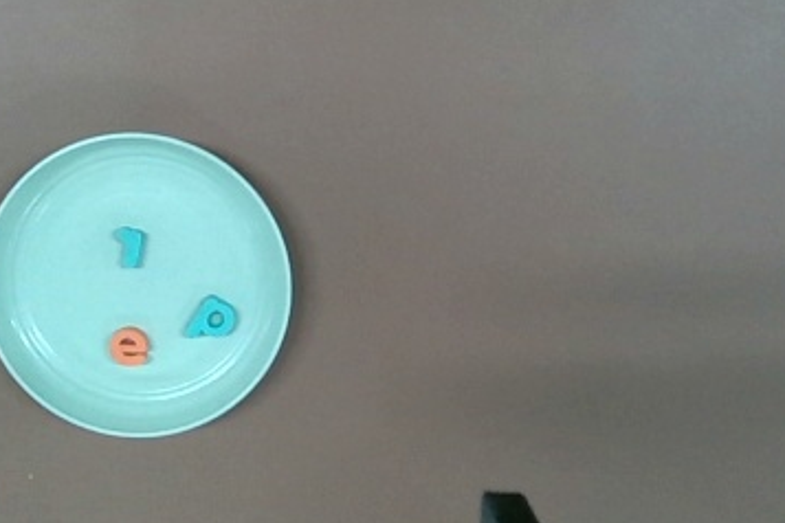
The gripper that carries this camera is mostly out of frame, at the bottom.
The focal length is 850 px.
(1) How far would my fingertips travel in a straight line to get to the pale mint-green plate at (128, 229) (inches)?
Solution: 15.9
